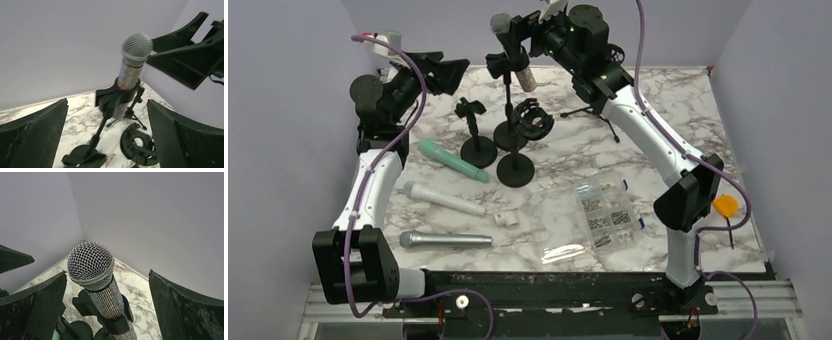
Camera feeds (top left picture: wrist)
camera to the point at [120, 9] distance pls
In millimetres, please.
535
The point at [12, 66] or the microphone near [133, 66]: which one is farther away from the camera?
point at [12, 66]
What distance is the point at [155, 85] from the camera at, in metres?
1.013
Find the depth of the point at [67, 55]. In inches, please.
20.5
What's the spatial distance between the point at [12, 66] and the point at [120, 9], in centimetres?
43.5
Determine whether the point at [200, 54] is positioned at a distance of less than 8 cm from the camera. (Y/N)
N
